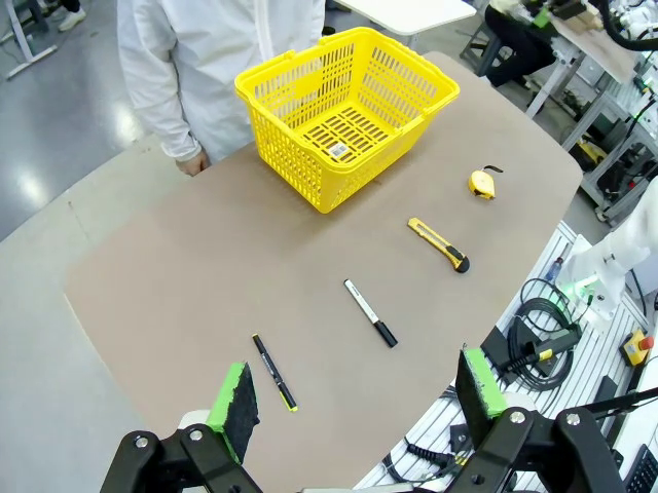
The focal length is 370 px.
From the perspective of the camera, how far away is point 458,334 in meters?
0.64

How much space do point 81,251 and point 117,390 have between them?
69.7 cm

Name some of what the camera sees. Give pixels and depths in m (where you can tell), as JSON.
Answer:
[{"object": "basket", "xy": [293, 154]}, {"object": "utility knife", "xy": [439, 245], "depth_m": 0.693}, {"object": "worktop", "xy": [207, 267], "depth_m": 0.606}]

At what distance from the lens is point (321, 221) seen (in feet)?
2.23

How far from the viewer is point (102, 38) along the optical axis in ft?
7.06

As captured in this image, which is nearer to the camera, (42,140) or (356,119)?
(356,119)

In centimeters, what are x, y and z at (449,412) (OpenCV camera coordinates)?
(23.8, 30.9, 71.4)

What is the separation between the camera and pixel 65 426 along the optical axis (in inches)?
45.39

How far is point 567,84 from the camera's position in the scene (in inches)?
96.25

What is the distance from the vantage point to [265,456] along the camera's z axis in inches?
19.78

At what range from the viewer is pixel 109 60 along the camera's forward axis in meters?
2.05

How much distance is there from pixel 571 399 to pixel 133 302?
39.22 inches

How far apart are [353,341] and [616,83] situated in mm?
2425

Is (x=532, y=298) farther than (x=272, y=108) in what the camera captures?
Yes

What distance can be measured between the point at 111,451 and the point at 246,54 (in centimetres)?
146.4

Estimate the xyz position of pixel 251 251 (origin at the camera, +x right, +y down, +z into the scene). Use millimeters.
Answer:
(-148, -25, 633)

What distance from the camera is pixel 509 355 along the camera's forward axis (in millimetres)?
777

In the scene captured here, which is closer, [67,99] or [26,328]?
[26,328]
